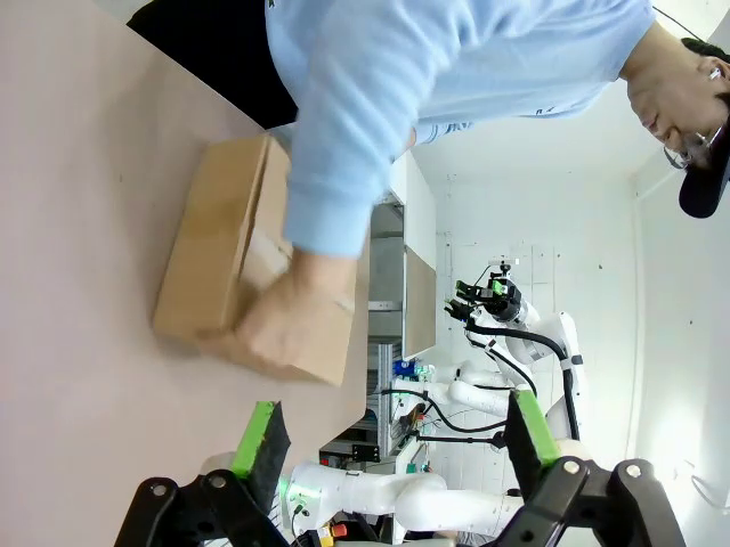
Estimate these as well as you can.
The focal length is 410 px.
Q1. Work out how far the spot at (105, 122) is from the camera's viewpoint. A rough figure will do.
A1. 13 inches

Q2. What depth does the camera see the spot at (584, 166) at? A rough figure will do.
A2. 118 inches

Q3. Distance, the spot at (349, 163) to the spot at (584, 166)? A rough figure will do.
A3. 131 inches

